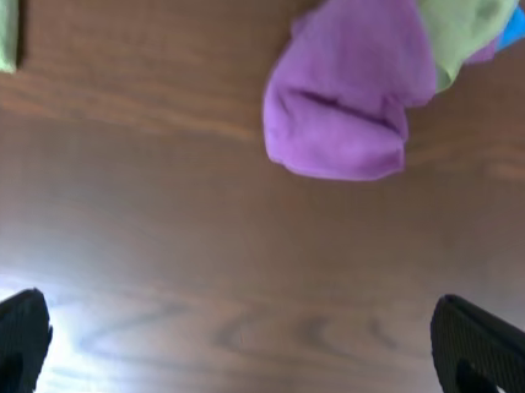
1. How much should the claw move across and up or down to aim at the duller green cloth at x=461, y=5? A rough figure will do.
right 9 inches / up 3 inches
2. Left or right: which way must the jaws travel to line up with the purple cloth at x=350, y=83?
right
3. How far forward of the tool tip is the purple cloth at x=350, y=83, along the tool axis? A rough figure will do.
13 inches
